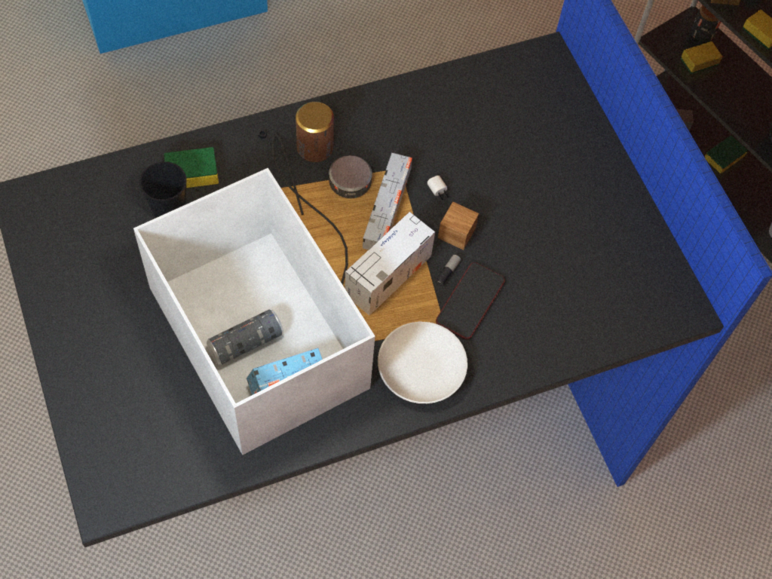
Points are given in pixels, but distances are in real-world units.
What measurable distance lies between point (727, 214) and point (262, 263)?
865 mm

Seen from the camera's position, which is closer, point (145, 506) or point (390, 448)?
point (145, 506)

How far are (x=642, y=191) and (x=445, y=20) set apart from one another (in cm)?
157.6

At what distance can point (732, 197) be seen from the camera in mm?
3474

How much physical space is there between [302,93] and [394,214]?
1422 millimetres

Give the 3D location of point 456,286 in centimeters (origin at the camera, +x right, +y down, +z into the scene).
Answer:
(13.5, -0.6, 223.3)

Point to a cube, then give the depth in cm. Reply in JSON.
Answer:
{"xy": [457, 225], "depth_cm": 224.0}

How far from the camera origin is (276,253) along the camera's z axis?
2251 mm

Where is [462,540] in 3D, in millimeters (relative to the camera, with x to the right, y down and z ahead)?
(194, 635, 2962)

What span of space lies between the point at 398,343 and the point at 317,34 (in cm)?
180.5

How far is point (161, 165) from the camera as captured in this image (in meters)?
2.220

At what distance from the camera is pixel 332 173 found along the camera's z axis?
2.305m

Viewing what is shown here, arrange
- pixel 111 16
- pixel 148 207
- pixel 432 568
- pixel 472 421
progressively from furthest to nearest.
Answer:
pixel 111 16
pixel 472 421
pixel 432 568
pixel 148 207

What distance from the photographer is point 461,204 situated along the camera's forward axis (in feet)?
7.642

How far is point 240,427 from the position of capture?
1947mm

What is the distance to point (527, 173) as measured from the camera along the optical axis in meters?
2.372

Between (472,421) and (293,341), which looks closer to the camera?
(293,341)

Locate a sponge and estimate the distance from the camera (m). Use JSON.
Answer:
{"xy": [196, 165], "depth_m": 2.295}

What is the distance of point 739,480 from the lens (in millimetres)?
3073
